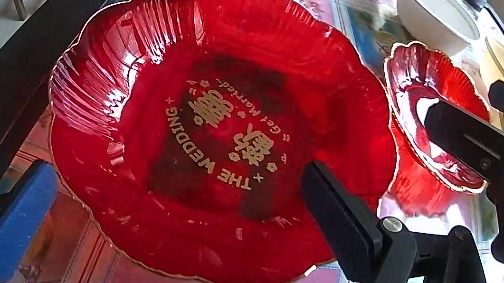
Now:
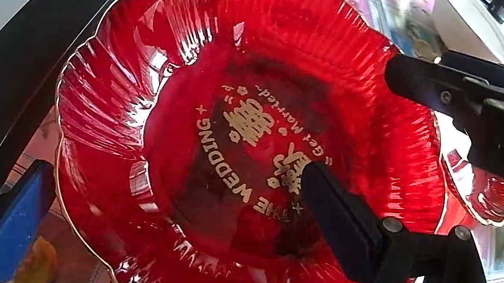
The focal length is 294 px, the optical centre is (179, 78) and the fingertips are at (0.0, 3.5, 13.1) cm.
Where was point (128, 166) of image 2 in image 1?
[108, 146]
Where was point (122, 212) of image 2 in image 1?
[102, 181]
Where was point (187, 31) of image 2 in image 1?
[154, 36]
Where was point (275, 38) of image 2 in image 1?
[234, 38]
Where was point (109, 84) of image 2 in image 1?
[89, 81]
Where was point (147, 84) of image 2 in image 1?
[121, 81]
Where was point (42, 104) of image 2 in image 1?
[32, 114]
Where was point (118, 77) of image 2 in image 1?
[96, 75]
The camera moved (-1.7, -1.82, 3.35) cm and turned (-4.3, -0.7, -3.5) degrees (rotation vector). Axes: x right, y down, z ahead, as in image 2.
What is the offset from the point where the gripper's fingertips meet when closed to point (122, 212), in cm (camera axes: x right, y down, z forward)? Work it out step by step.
Match in image 1: (102, 181)
Lens distortion: too large to triangulate
Depth ≈ 11.4 cm
Right of the camera ≈ -2.4 cm
Down from the camera ≈ 5.7 cm
Offset = (right, down, depth) − fingertips = (-2.4, 5.7, 11.4) − (0.0, 3.5, 13.1) = (-2.4, 2.2, -1.7) cm
Would closing now pinch that exact spot? maybe
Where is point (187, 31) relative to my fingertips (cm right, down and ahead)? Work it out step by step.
Match in image 1: (154, 36)
Lens distortion: small
Corrected for the turn = (154, 36) rotated by (4.3, 0.7, 3.5) degrees = (161, 12)
Disparity in x = 161 − 187 = -26 px
Pixels from centre = 161 − 179 = -18 px
Depth = (focal length × move right − pixels from centre × move ahead) ÷ disparity = (294 × (-1.7) − (-18) × 3.35) ÷ (-26) = (-499.8 − (-60.3)) ÷ (-26) = -439.5 ÷ (-26) = 16.9 cm
Right of the camera = (x − centre x) × depth ÷ focal length = (187 − 179) × 16.9 ÷ 294 = 0.5 cm
Down from the camera = (y − centre y) × depth ÷ focal length = (31 − 78) × 16.9 ÷ 294 = -2.7 cm
Offset = (right, down, depth) − fingertips = (0.5, -2.7, 16.9) − (0.0, 3.5, 13.1) = (0.5, -6.2, 3.8) cm
Would closing now pinch that exact spot? no
